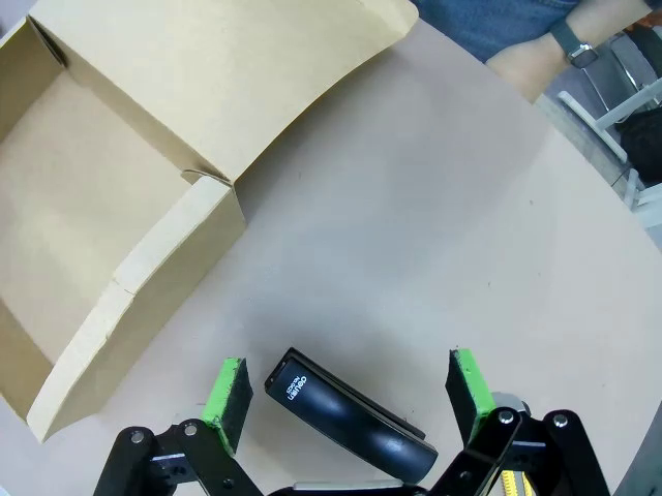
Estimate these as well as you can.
What is the true 3D distance from point x=470, y=398 to the stapler at x=347, y=414?
Options: 23.9 centimetres | 11.6 centimetres
=> 11.6 centimetres
What is the true 3D distance from point x=594, y=380 to point x=558, y=429?
Options: 27.8 centimetres | 12.7 centimetres | 60.9 centimetres
=> 27.8 centimetres
What is the true 3D distance from point x=430, y=438 to point x=498, y=337?
Options: 9.5 centimetres | 14.7 centimetres | 6.1 centimetres | 3.9 centimetres
=> 9.5 centimetres
What is the true 3D distance from point x=62, y=167 to point x=93, y=466?
Options: 24.1 centimetres | 35.0 centimetres
=> 24.1 centimetres
Work out which of point x=62, y=167 and point x=470, y=398 is closer to the camera.
Options: point x=62, y=167 | point x=470, y=398
=> point x=470, y=398
quick q: the stapler at x=347, y=414 farther from cam than point x=594, y=380?
Options: Yes | No
=> No
